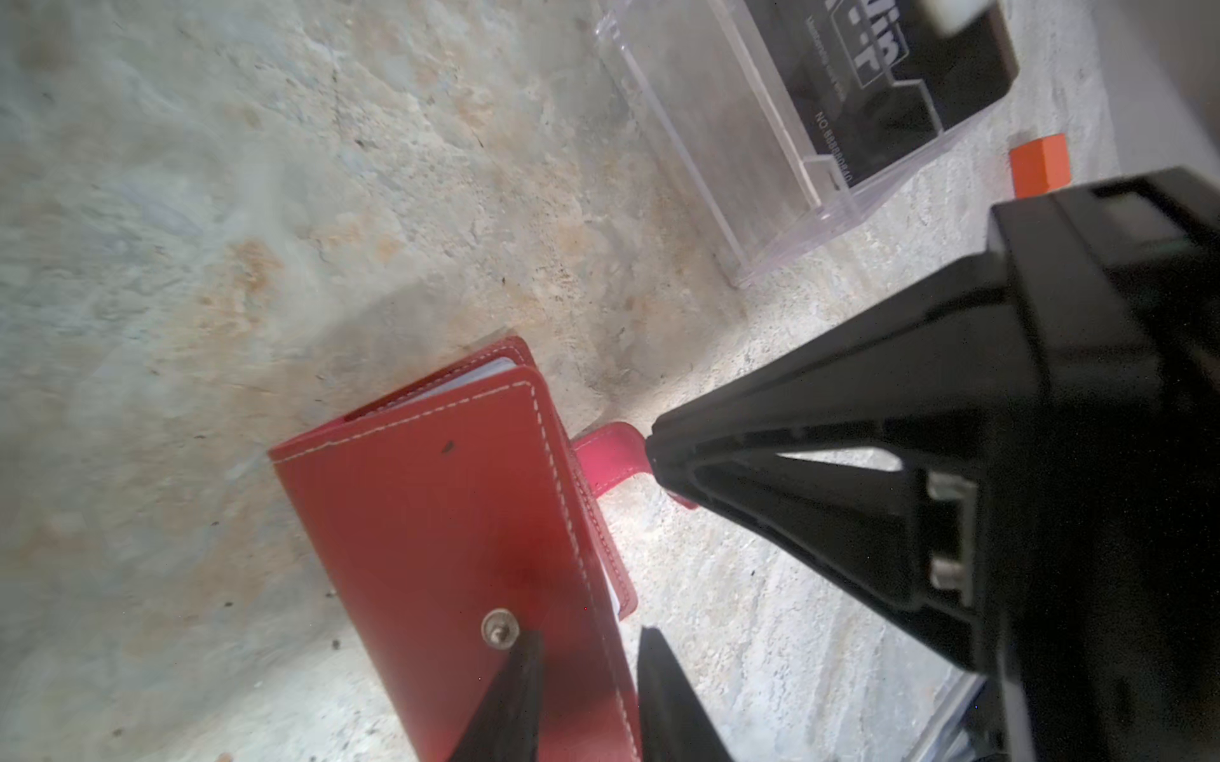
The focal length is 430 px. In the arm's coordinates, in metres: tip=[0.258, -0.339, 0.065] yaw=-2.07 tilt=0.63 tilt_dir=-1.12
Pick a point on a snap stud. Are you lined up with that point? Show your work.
Snap stud: pixel (497, 626)
Where the gripper would land, going straight down: (584, 650)
Gap right in the image ≈ -0.017 m
Gap up in the image ≈ 0.004 m
Image right, in the arm's axes = (cos(yaw), sin(yaw)) = (cos(-2.07), sin(-2.07)) = (-0.479, -0.878)
Image up, in the arm's axes = (-sin(yaw), cos(yaw)) = (0.878, -0.479)
Move = gap right × image right + gap up × image up = -0.017 × (-0.479, -0.878) + 0.004 × (0.878, -0.479) = (0.012, 0.013) m
Goal = tip + move = (0.258, -0.339) + (0.012, 0.013) = (0.270, -0.326) m
Distance to move = √(0.012² + 0.013²) = 0.018 m
Lined up (within 0.02 m)? 0.018 < 0.02, so yes
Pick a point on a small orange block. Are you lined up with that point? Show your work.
Small orange block: pixel (1039, 166)
Where the gripper would land, going straight down: (584, 650)
Gap right in the image ≈ 0.333 m
Gap up in the image ≈ 0.198 m
Image right, in the arm's axes = (cos(yaw), sin(yaw)) = (cos(-2.07), sin(-2.07)) = (-0.479, -0.878)
Image up, in the arm's axes = (-sin(yaw), cos(yaw)) = (0.878, -0.479)
Move = gap right × image right + gap up × image up = 0.333 × (-0.479, -0.878) + 0.198 × (0.878, -0.479) = (0.014, -0.387) m
Goal = tip + move = (0.258, -0.339) + (0.014, -0.387) = (0.272, -0.726) m
Distance to move = √(0.014² + (-0.387)²) = 0.387 m
Lined up (within 0.02 m)? 0.387 ≥ 0.02, so no
